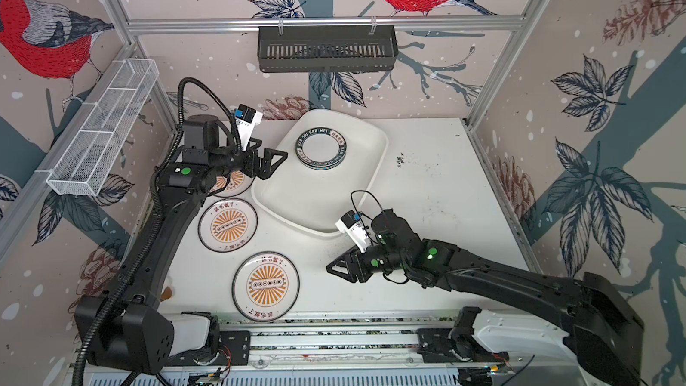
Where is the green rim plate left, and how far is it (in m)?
(317, 148), 1.122 m
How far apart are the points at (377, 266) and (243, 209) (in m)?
0.48
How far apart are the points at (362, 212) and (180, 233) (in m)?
0.39
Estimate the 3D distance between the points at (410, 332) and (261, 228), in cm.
48.6
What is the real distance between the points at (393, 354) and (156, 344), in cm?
56.3
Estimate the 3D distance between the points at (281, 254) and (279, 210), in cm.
14.7
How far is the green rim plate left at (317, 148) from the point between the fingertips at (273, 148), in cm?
38.5
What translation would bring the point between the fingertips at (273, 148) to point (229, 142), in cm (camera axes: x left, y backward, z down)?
9.6, 4.8, -1.4
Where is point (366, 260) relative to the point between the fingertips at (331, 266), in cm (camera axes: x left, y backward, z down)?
-7.0, 7.5, -3.9
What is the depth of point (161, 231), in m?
0.47
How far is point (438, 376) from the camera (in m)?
0.71
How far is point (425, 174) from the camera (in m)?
1.08
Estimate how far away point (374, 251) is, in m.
0.68
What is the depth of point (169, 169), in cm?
54.6
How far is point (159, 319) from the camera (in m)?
0.42
